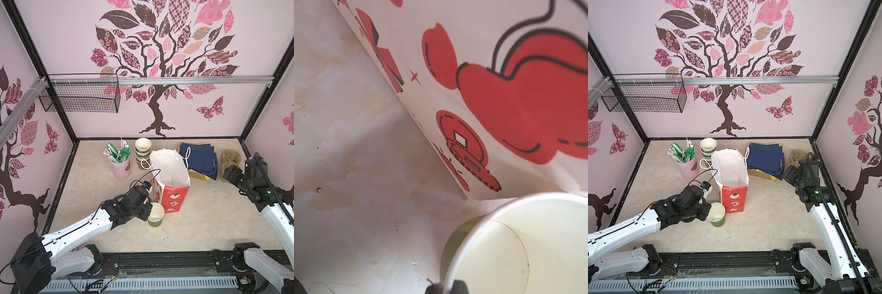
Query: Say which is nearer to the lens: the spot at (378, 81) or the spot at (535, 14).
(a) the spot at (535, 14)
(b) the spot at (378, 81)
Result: a
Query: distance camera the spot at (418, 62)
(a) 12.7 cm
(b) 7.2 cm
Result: a
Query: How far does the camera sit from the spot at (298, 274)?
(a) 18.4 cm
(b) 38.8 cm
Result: a
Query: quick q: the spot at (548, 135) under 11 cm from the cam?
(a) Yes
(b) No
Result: a
